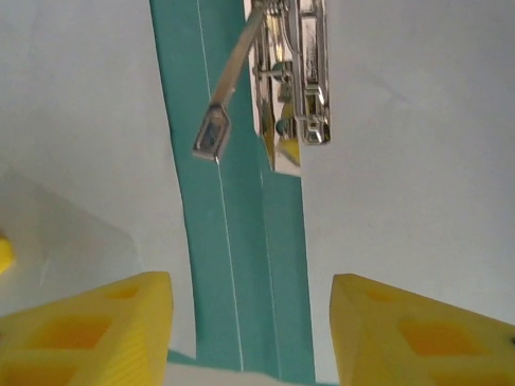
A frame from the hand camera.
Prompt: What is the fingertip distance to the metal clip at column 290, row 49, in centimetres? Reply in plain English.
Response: Straight-line range from the fingertips to the metal clip at column 290, row 49: 9.7 centimeters.

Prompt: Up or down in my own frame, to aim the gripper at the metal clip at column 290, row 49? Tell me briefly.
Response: Shift up.

